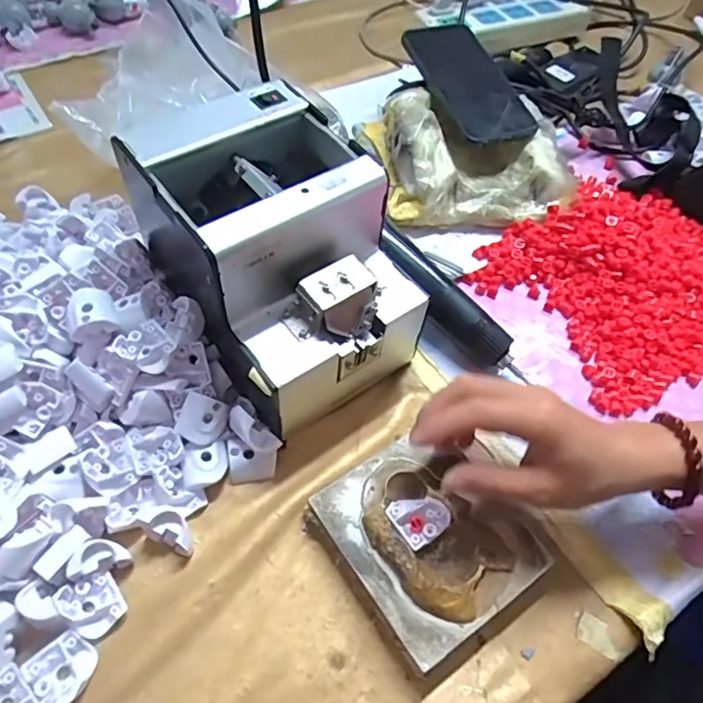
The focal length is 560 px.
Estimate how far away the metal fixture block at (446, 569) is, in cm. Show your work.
Edges: (365, 461), (488, 625)
True size ≈ 12.8 cm
Size in pixels = √((488 − 365)² + (625 − 461)²) = 205 px
Distance = focal length × true size / size in pixels = 560 × 12.8 / 205 = 35.0 cm
